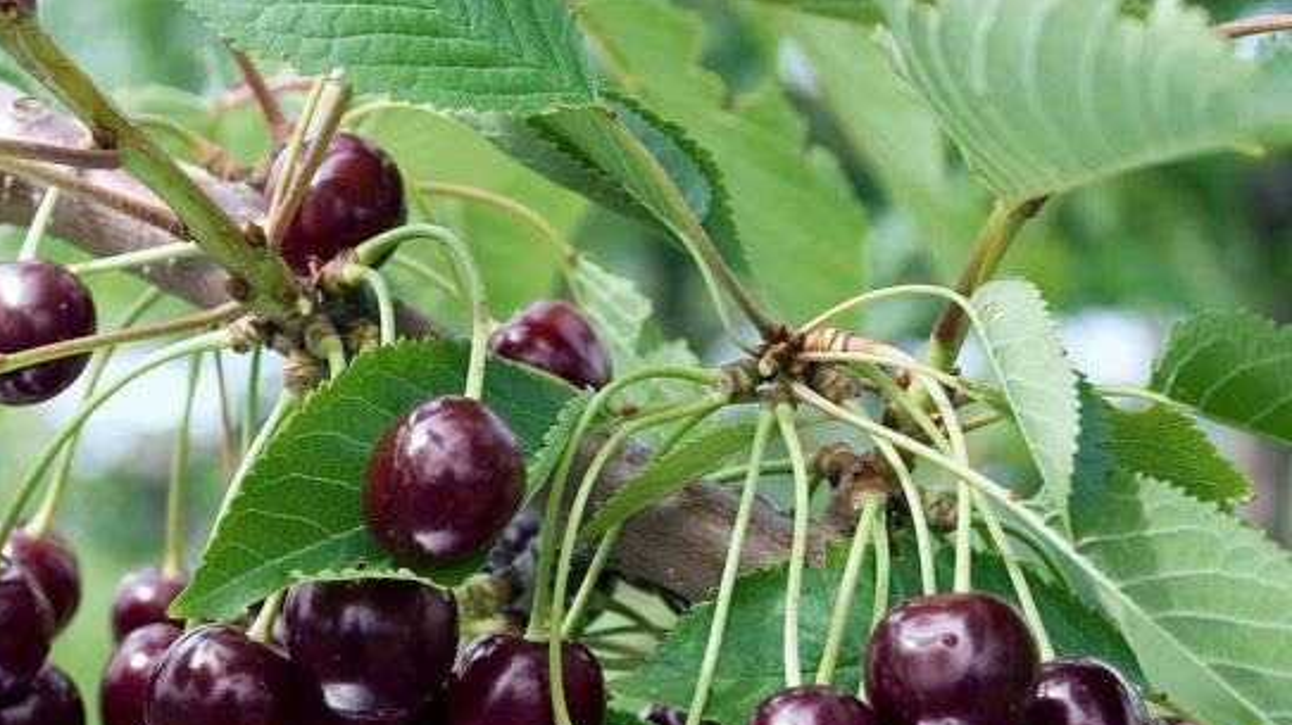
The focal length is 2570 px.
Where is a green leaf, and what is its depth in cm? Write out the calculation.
Position in the image: (334, 459)
Opposite edges: (177, 602), (515, 364)
Span in the image = √((515 − 177)² + (602 − 364)²) = 413 px
Actual span ≈ 5.4 cm
Depth = focal length × actual span ÷ span in the image = 2570 × 5.4 ÷ 413 = 33.6 cm
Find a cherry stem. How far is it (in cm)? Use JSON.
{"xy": [726, 590], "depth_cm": 33.4}
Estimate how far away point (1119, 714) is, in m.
0.328
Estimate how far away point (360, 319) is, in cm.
38.3
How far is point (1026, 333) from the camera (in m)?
0.337
